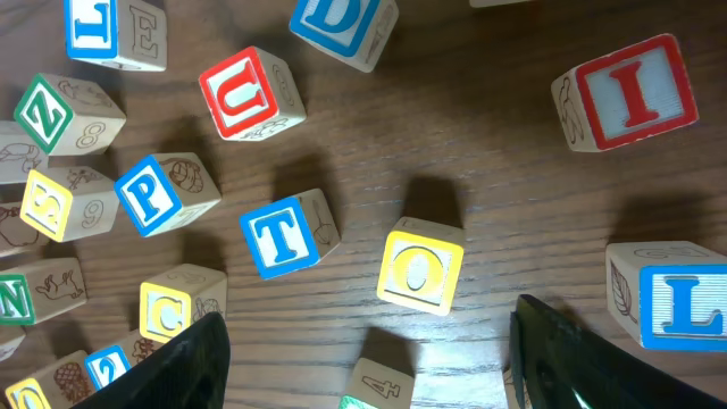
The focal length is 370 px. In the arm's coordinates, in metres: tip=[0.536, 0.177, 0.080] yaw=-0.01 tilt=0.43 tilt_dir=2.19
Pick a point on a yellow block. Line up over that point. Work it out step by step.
Yellow block: pixel (415, 250)
Spot straight below the gripper: (394, 279)
Offset right in the image ≈ 0.008 m
Offset up in the image ≈ 0.012 m
Image right, in the arm's axes = (cos(yaw), sin(yaw)) = (cos(-0.01), sin(-0.01)) = (1.000, -0.010)
Image up, in the arm's axes = (-sin(yaw), cos(yaw)) = (0.010, 1.000)
Move = offset right × image right + offset up × image up = 0.008 × (1.000, -0.010) + 0.012 × (0.010, 1.000) = (0.008, 0.012) m
Goal = tip + move = (0.536, 0.177) + (0.008, 0.012) = (0.544, 0.189) m
Length of the move = √(0.008² + 0.012²) = 0.014 m
Lined up before the move (within 0.02 m)? 0.014 < 0.02, so yes
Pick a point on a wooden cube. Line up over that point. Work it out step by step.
Wooden cube: pixel (621, 96)
Spot straight below the gripper: (394, 279)
Offset right in the image ≈ 0.073 m
Offset up in the image ≈ 0.068 m
Image right, in the arm's axes = (cos(yaw), sin(yaw)) = (cos(-0.01), sin(-0.01)) = (1.000, -0.010)
Image up, in the arm's axes = (-sin(yaw), cos(yaw)) = (0.010, 1.000)
Move = offset right × image right + offset up × image up = 0.073 × (1.000, -0.010) + 0.068 × (0.010, 1.000) = (0.074, 0.067) m
Goal = tip + move = (0.536, 0.177) + (0.074, 0.067) = (0.610, 0.244) m
Length of the move = √(0.074² + 0.067²) = 0.100 m
Lined up before the move (within 0.02 m)? 0.100 ≥ 0.02, so no
